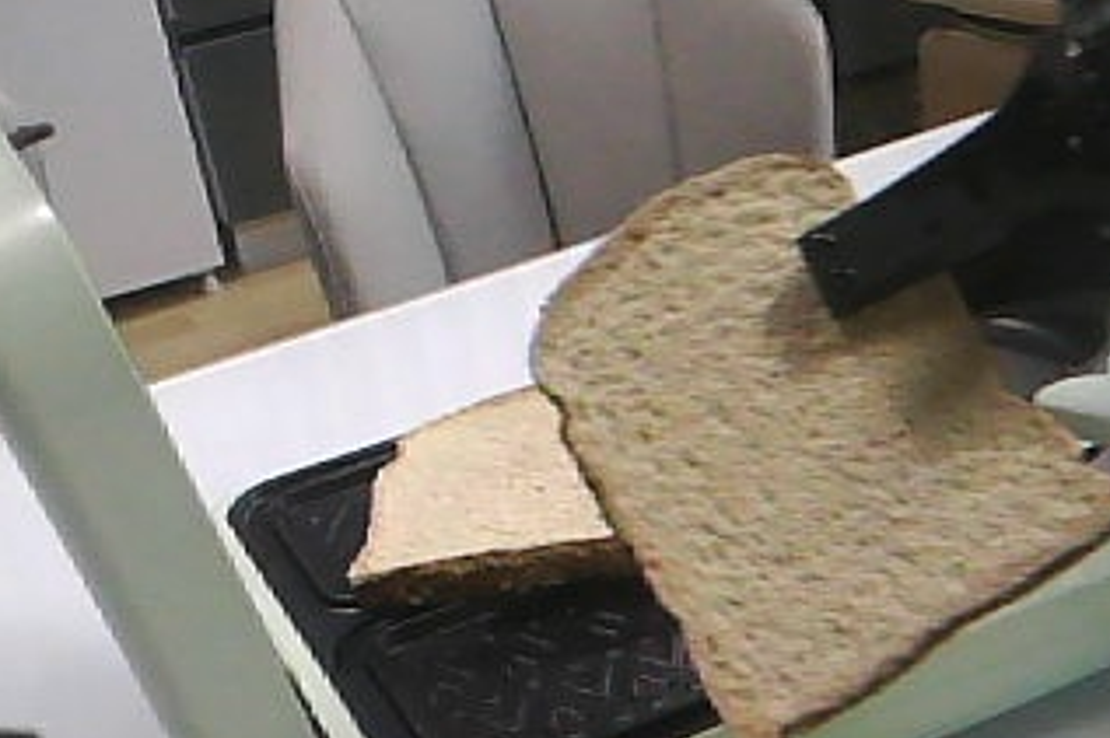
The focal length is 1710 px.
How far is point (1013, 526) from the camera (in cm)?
38.2
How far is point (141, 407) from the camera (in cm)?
36.8
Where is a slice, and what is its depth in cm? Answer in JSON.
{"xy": [824, 484], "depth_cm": 40.0}
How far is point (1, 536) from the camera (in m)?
0.802
